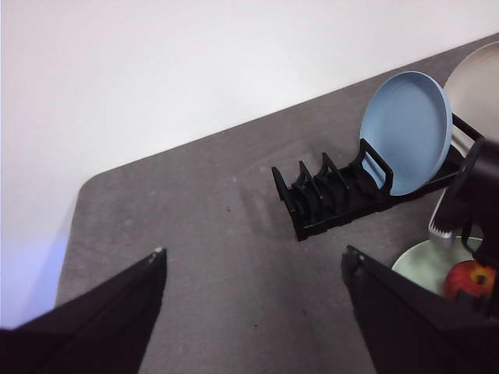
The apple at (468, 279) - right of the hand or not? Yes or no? Yes.
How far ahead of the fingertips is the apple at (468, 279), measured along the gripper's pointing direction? The remaining forward travel before the fingers are even with the apple at (468, 279) is 0.262m.
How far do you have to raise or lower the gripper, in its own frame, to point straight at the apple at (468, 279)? The TCP, moving up or down in the gripper's own frame to center on the apple at (468, 279), needs to go 0.192m down.
